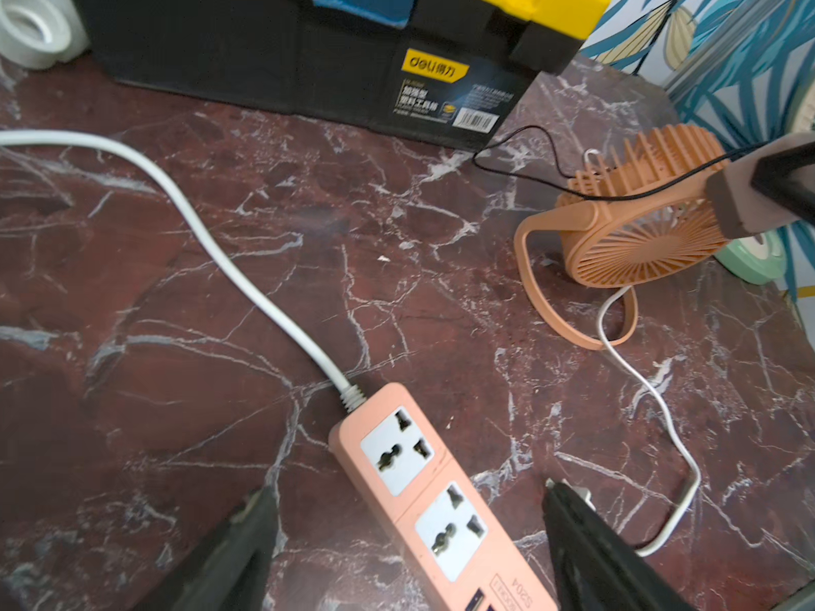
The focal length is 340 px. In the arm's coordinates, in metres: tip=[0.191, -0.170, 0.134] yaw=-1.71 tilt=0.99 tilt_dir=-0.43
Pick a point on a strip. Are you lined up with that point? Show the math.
Strip: pixel (429, 503)
Going straight down, the gripper lands at: (321, 492)
Offset right in the image ≈ 0.053 m
Offset up in the image ≈ -0.006 m
Image right, in the arm's axes = (cos(yaw), sin(yaw)) = (cos(-1.71), sin(-1.71)) = (-0.139, -0.990)
Image up, in the arm's axes = (-sin(yaw), cos(yaw)) = (0.990, -0.139)
Move = offset right × image right + offset up × image up = 0.053 × (-0.139, -0.990) + (-0.006) × (0.990, -0.139) = (-0.013, -0.052) m
Goal = tip + move = (0.191, -0.170) + (-0.013, -0.052) = (0.178, -0.222) m
Distance to move = √((-0.013)² + (-0.052)²) = 0.054 m
Lined up (within 0.02 m)? 0.054 ≥ 0.02, so no
